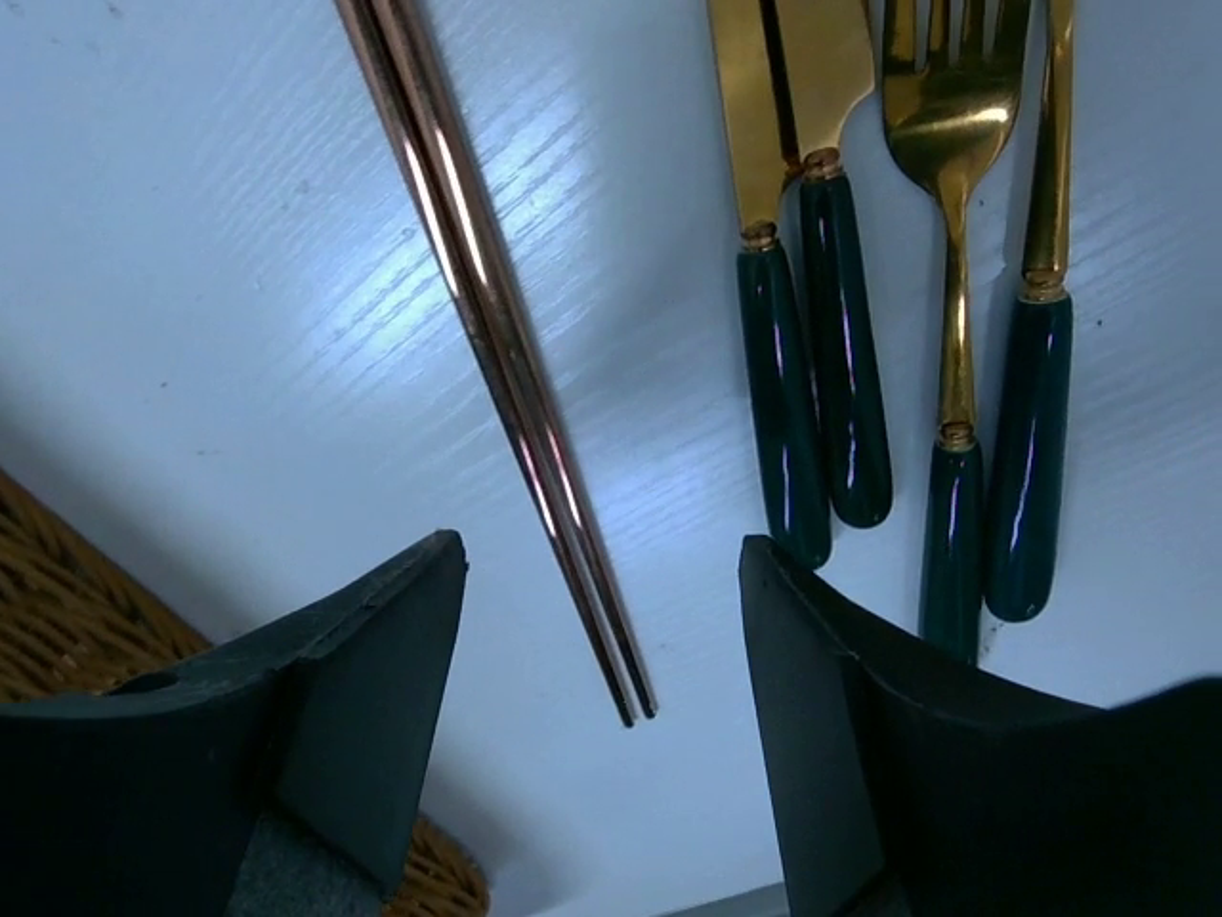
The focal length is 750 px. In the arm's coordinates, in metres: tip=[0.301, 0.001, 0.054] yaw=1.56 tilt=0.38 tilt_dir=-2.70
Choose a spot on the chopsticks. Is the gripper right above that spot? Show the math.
Chopsticks: at (480, 287)
Spot straight below the gripper: (635, 445)
Gap right in the picture ≈ -0.034 m
Gap up in the picture ≈ 0.040 m
Picture right, in the arm's axes = (cos(yaw), sin(yaw)) = (cos(1.56), sin(1.56)) = (0.011, 1.000)
Picture up, in the arm's axes = (-sin(yaw), cos(yaw)) = (-1.000, 0.011)
Move = gap right * picture right + gap up * picture up = -0.034 * (0.011, 1.000) + 0.040 * (-1.000, 0.011) = (-0.040, -0.034) m
Goal = tip + move = (0.301, 0.001) + (-0.040, -0.034) = (0.261, -0.033) m
Length of the move = sqrt((-0.040)^2 + (-0.034)^2) = 0.052 m
Lined up (within 0.02 m)? 0.052 >= 0.02, so no
